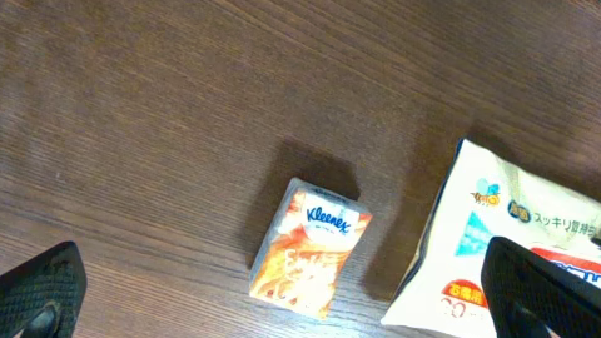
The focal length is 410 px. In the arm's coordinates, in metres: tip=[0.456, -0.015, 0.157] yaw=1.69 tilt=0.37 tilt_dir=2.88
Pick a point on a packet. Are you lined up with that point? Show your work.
Packet: at (319, 222)
Where the gripper would land: (248, 141)
Offset right in the picture ≈ 0.040 m
Offset up in the picture ≈ -0.043 m
Picture right, in the arm's axes = (cos(yaw), sin(yaw)) = (cos(1.69), sin(1.69)) = (-0.119, 0.993)
Picture up, in the arm's axes = (-sin(yaw), cos(yaw)) = (-0.993, -0.119)
Move = offset right × picture right + offset up × picture up = 0.040 × (-0.119, 0.993) + (-0.043) × (-0.993, -0.119) = (0.038, 0.045) m
New position = tip + move = (0.456, -0.015) + (0.038, 0.045) = (0.494, 0.030) m
Distance to move = √(0.038² + 0.045²) = 0.059 m
Lined up (within 0.02 m)? 0.059 ≥ 0.02, so no
